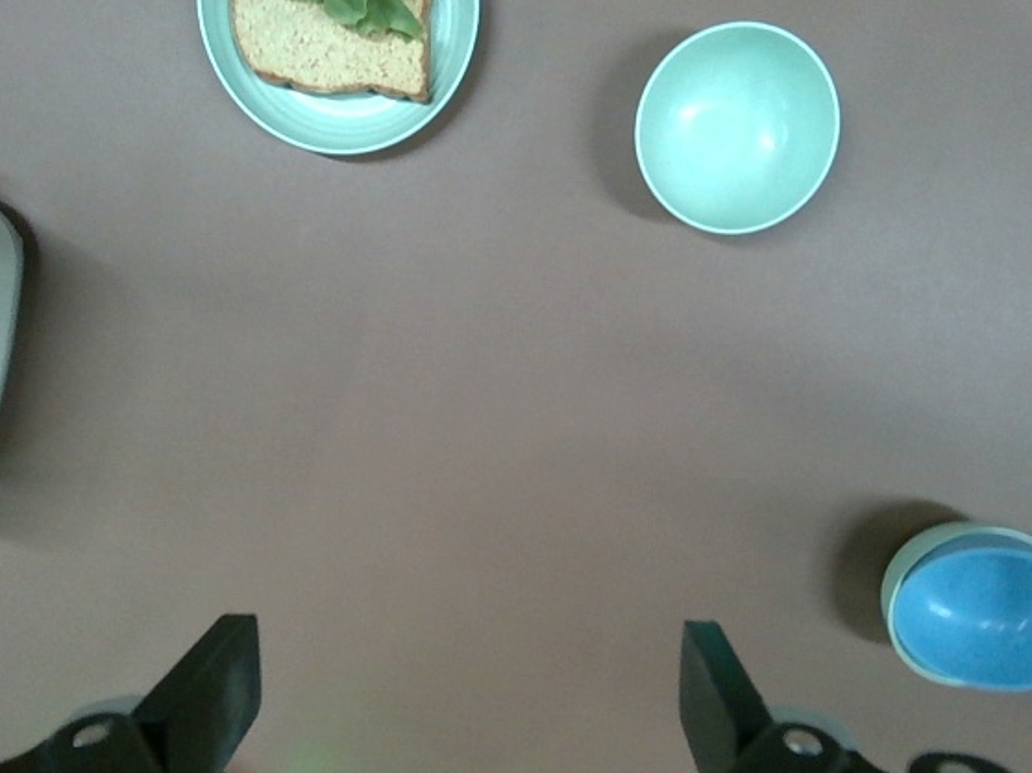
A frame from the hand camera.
The camera sees the green bowl seen at 738,108 at a depth of 513 mm.
Measured from the camera, the blue bowl seen at 988,613 is 578 mm away.
The green bowl seen at 738,108 measures 136 mm across.
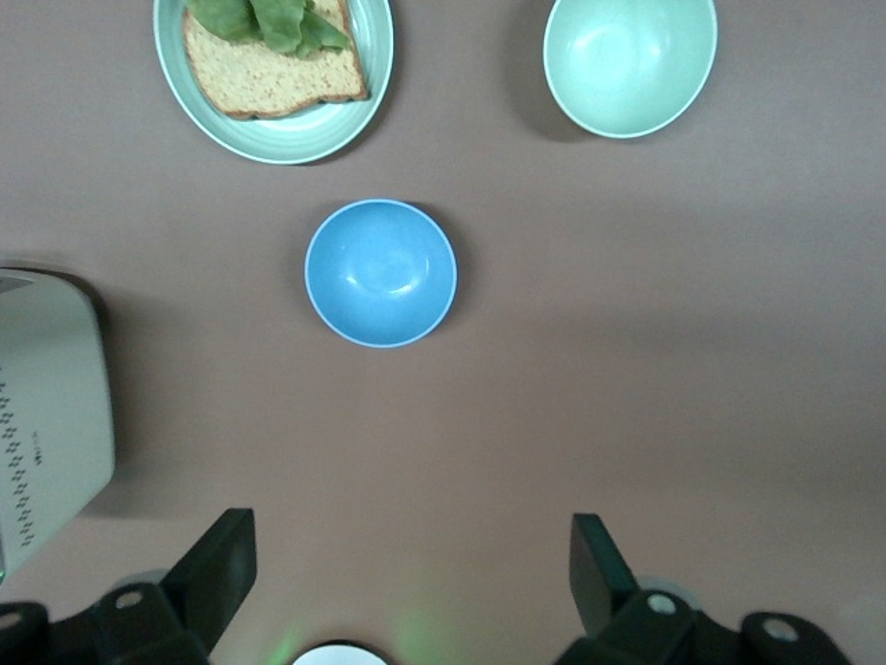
The camera sees the green bowl seen at 629,63 at a depth of 461 mm.
Measured from the camera, the blue bowl seen at 380,263 is 526 mm away.
The blue bowl seen at 380,263 measures 135 mm across.
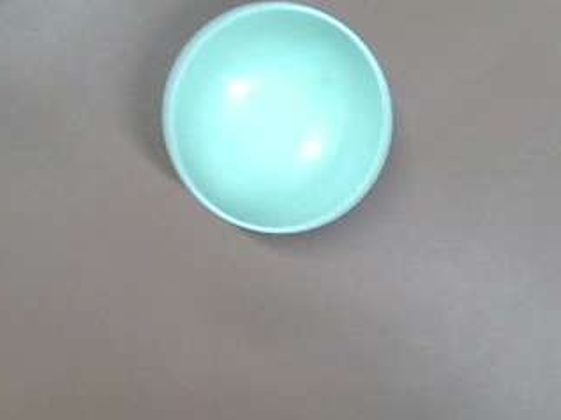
The camera sees the green bowl seen at 277,120 at a depth of 453 mm.
